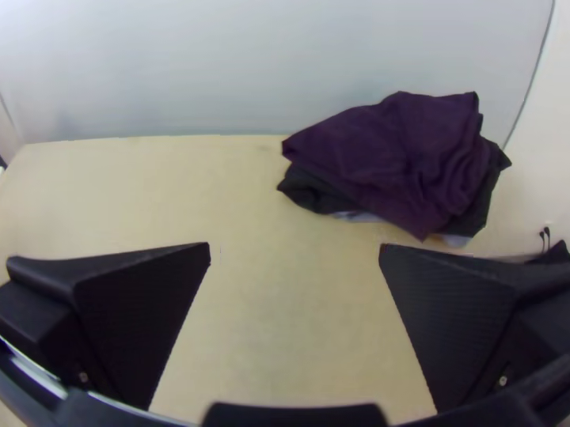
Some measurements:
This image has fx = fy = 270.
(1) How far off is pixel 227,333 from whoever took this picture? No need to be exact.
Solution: about 29 centimeters
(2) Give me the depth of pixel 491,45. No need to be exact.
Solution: about 36 centimeters
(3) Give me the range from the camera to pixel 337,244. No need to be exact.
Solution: about 35 centimeters
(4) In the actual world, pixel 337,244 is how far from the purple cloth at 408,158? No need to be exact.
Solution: about 14 centimeters
